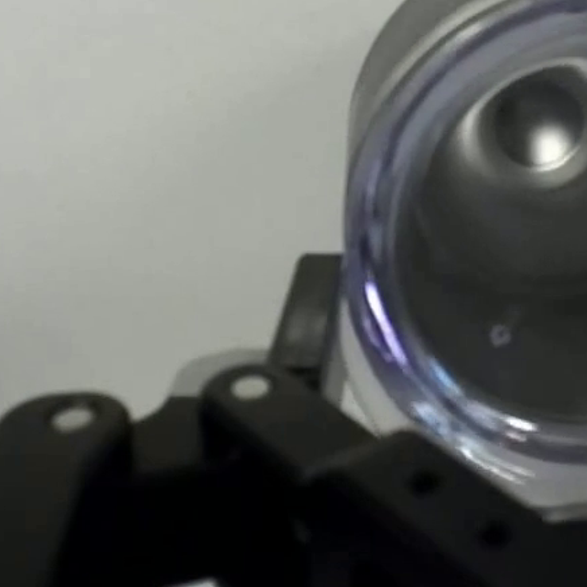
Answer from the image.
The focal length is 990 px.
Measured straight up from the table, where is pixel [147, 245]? 0.0 inches
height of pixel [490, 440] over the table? 4.4 inches
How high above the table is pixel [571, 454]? 4.3 inches
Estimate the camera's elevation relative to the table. 10.1 inches
